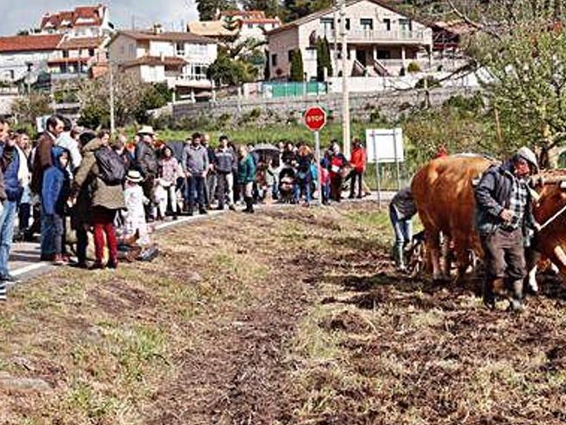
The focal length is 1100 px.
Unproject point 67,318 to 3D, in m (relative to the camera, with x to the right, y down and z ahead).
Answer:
(-2.18, 1.07, 11.17)

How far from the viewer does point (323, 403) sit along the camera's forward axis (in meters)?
8.82

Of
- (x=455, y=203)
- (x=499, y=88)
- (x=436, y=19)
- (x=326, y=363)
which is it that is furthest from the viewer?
(x=436, y=19)

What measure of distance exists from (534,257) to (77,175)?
5898mm

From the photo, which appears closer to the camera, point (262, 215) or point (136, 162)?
point (136, 162)

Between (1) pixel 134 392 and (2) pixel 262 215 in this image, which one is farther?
(2) pixel 262 215

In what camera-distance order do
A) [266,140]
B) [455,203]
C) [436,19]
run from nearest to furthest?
1. [455,203]
2. [436,19]
3. [266,140]

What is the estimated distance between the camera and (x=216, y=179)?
25.5m

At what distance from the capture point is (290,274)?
1766 cm

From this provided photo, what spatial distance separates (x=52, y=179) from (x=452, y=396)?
735cm

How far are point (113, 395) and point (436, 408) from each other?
2.64 meters

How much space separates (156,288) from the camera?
46.3ft

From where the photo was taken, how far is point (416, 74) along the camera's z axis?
67193mm

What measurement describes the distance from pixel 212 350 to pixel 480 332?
2829 millimetres

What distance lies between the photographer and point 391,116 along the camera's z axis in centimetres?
5822

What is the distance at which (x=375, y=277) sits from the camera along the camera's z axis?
1631 cm

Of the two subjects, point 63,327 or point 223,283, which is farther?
point 223,283

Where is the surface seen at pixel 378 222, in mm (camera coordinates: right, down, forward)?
(2209, 238, 25390)

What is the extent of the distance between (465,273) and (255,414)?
6.80 meters

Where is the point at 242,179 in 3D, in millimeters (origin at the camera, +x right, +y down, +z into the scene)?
(-954, -764, 25844)

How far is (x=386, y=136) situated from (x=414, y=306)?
46.0ft

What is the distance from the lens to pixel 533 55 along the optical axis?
2277 centimetres

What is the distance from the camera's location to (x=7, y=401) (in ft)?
26.5
